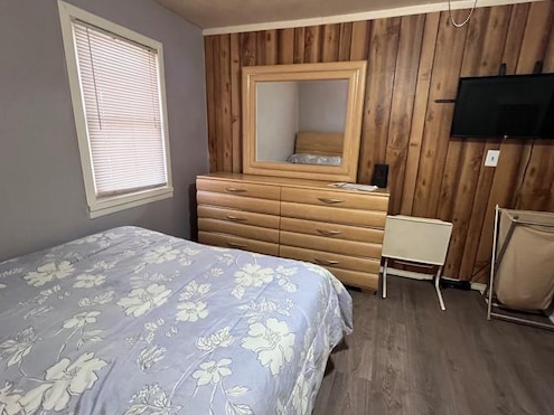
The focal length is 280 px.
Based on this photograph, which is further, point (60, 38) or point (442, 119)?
point (442, 119)

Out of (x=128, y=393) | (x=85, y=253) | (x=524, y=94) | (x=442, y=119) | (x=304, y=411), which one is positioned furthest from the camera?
(x=442, y=119)

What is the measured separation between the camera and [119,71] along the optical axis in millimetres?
2082

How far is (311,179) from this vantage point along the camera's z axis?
8.84ft

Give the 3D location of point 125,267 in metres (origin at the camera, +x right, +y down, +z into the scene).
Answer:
(-0.76, 0.31, 1.43)

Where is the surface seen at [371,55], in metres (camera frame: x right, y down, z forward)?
(0.81, -1.30, 2.39)

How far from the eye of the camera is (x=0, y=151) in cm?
148

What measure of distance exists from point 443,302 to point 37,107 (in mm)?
3120

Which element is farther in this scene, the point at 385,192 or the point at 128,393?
the point at 385,192

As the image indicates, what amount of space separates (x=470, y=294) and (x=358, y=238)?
1.17 meters

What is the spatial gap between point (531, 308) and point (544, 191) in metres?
0.91

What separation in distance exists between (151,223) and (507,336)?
2885mm

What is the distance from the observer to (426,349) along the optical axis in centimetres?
177

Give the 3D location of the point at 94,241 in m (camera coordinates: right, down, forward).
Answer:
(-1.12, 0.21, 1.75)

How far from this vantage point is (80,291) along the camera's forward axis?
1.22 m

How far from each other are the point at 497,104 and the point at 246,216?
215 centimetres

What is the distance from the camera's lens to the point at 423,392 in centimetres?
147

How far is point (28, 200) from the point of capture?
5.32ft

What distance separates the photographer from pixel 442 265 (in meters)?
2.41

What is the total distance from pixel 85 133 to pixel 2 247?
808mm

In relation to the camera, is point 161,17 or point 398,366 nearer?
point 398,366

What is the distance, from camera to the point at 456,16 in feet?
7.01

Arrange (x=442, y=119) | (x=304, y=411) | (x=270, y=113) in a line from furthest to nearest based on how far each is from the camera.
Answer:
(x=270, y=113), (x=442, y=119), (x=304, y=411)
